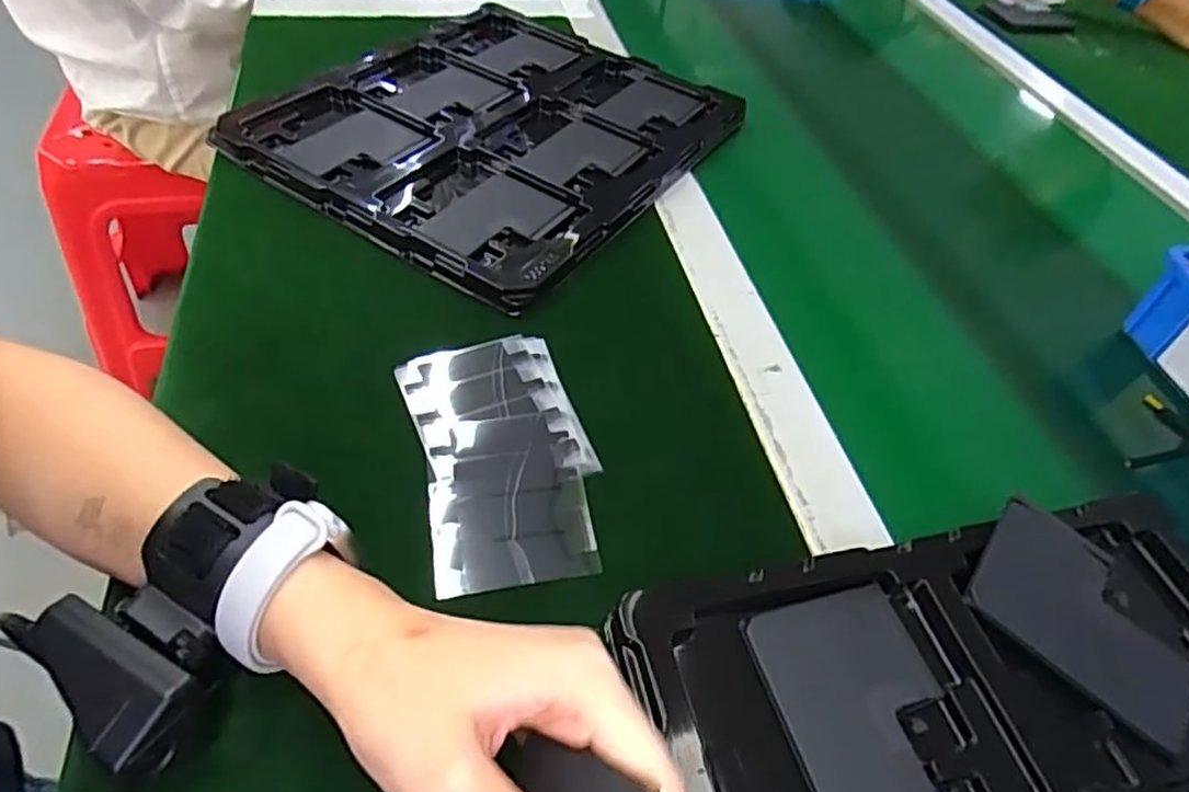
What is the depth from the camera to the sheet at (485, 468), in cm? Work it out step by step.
Edges: (485, 342), (530, 586)
Actual span across the view: about 12.4 cm
Apparent span = sqrt((530 - 485)^2 + (586 - 342)^2) = 248 px
Focal length: about 710 px
Distance = focal length * actual span / apparent span = 710 * 12.4 / 248 = 35.5 cm
